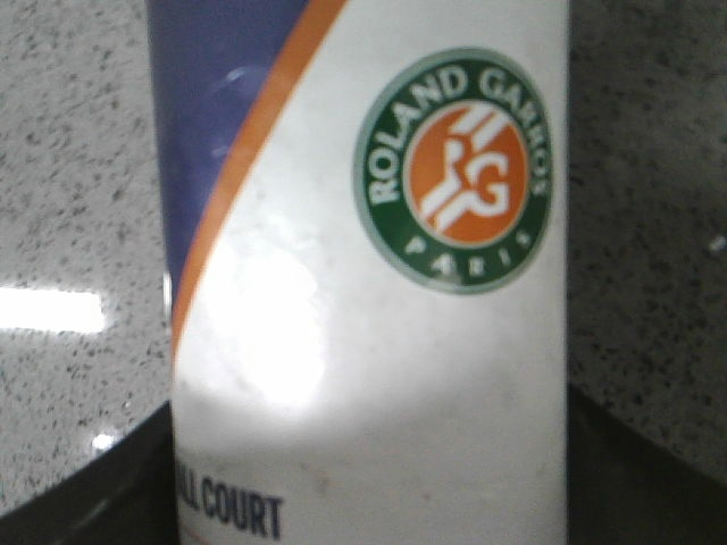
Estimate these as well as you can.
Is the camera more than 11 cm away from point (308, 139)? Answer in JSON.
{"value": false}
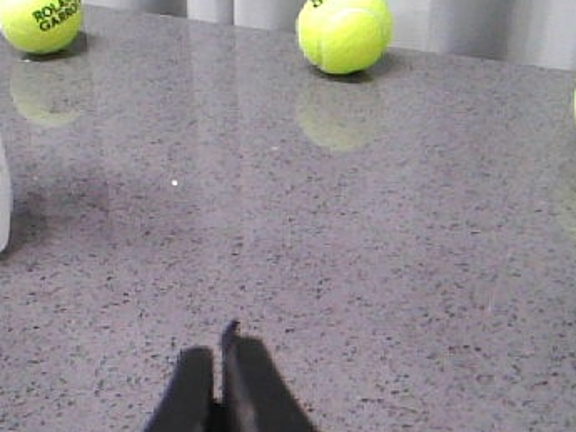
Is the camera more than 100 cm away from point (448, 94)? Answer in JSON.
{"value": false}
